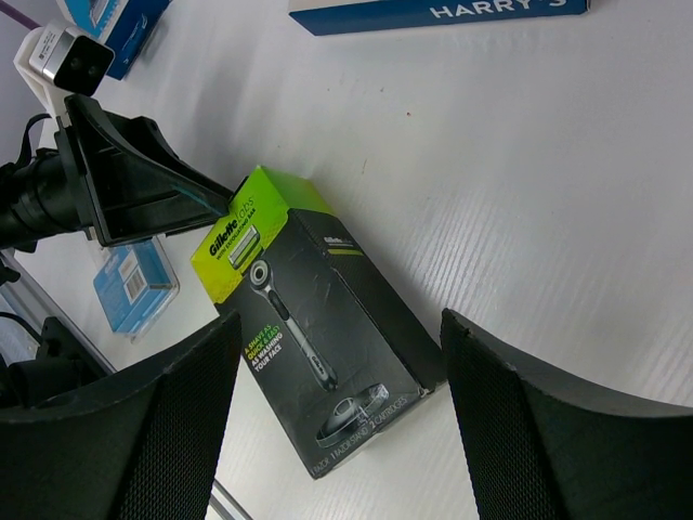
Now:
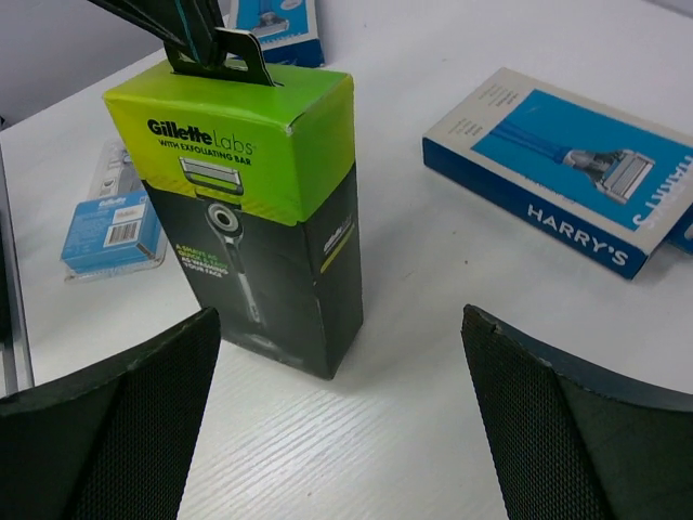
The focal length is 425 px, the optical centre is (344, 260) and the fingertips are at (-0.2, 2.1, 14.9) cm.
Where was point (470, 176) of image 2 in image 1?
[362, 16]
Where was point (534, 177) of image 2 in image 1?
out of view
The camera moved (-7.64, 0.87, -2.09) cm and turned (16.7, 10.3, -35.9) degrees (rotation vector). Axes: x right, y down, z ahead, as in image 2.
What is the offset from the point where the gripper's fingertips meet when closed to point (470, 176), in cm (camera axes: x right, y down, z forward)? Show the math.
Match in image 1: (362, 16)
Lens distortion: small
Without the rotation = (362, 16) rotated by (-16.7, -10.3, 35.9) degrees = (380, 183)
Shift in x = 380 − 470 = -90 px
Pixels from centre = 380 − 344 = 36 px
Depth = (focal length × move right − pixels from centre × move ahead) ÷ shift = (425 × (-7.64) − 36 × (-2.09)) ÷ (-90) = (-3247 − (-75.24)) ÷ (-90) = -3171.76 ÷ (-90) = 35.2 cm
Right of the camera ≈ 10.5 cm
Down from the camera ≈ -7.1 cm
From the fingertips = (right, down, depth) − fingertips = (10.5, -7.1, 35.2) − (-0.2, 2.1, 14.9) = (10.7, -9.2, 20.3) cm
Between the fingers? no
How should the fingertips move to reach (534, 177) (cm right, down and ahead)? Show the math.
Match in image 1: out of view, so can't triangulate
Depth ≈ 31.3 cm
Right of the camera = (x − centre x) × depth ÷ focal length = (534 − 344) × 31.3 ÷ 425 = 14.0 cm
Down from the camera = (y − centre y) × depth ÷ focal length = (177 − 260) × 31.3 ÷ 425 = -6.1 cm
From the fingertips = (right, down, depth) − fingertips = (14.0, -6.1, 31.3) − (-0.2, 2.1, 14.9) = (14.2, -8.2, 16.4) cm
Between the fingers? no
